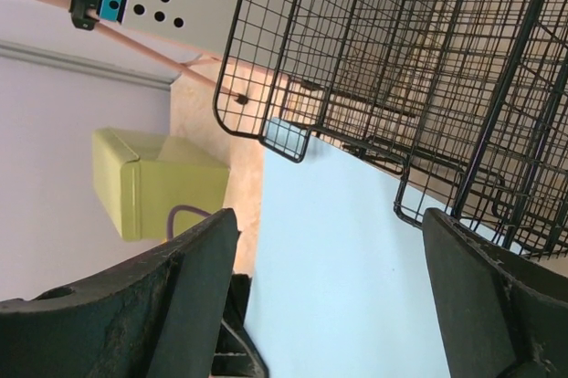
Prompt: What is the separation between the fingertips and the clipboard @ [345, 278]?
(A) 15.7 centimetres
(B) 29.5 centimetres
Response: A

